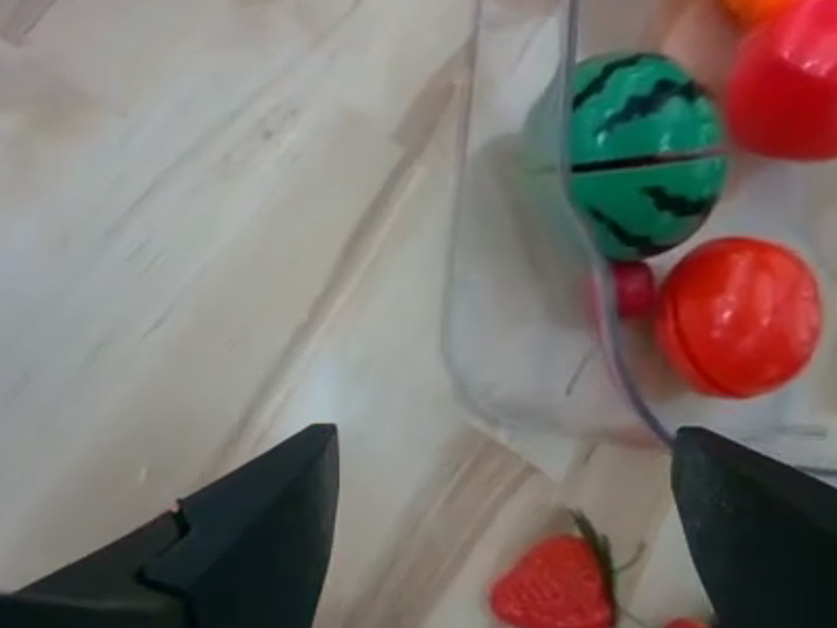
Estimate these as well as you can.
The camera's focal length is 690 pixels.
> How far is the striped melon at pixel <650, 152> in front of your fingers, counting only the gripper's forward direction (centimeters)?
10.0 centimeters or so.
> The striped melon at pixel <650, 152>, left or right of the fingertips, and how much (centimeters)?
Roughly 4.6 centimeters right.
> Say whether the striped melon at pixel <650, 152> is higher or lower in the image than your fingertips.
In the image, the striped melon at pixel <650, 152> appears higher than the fingertips.
